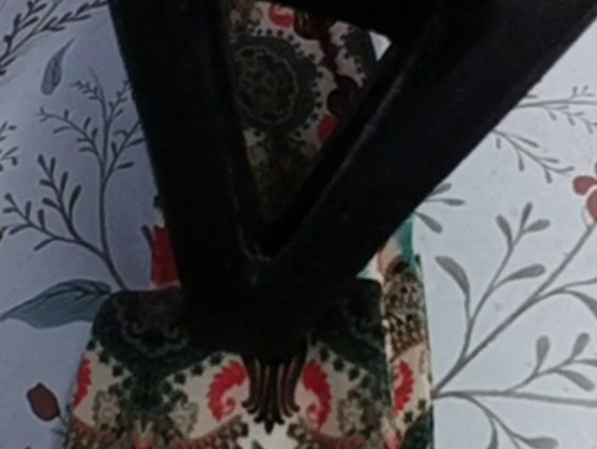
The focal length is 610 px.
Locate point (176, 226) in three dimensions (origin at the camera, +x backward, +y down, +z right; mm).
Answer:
(-84, 0, -17)

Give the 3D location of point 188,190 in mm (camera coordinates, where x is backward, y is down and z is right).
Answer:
(-81, -5, -15)

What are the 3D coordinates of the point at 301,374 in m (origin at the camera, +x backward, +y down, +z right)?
(-0.089, 0.022, 0.000)

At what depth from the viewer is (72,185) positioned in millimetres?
151

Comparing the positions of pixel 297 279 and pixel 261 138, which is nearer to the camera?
pixel 297 279

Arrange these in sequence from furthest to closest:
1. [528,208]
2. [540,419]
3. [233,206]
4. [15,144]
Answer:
[15,144] > [528,208] > [540,419] > [233,206]

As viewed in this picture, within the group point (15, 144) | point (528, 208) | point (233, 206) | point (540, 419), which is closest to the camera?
point (233, 206)

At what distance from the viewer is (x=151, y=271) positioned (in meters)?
0.129

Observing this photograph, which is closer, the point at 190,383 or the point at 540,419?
the point at 190,383

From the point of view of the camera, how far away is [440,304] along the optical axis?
12.5 cm

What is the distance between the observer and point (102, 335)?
9.1cm

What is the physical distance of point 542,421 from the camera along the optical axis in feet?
0.360

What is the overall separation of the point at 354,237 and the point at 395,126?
0.017 meters

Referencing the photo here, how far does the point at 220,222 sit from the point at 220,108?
0.016 m

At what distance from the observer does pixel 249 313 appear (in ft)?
0.295

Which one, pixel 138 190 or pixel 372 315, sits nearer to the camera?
pixel 372 315

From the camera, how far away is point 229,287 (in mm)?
88

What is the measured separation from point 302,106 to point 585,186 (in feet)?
0.234

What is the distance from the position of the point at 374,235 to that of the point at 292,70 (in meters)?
0.079

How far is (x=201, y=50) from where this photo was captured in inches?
2.80

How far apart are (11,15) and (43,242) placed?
10.6 centimetres

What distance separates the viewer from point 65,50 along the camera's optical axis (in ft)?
0.594
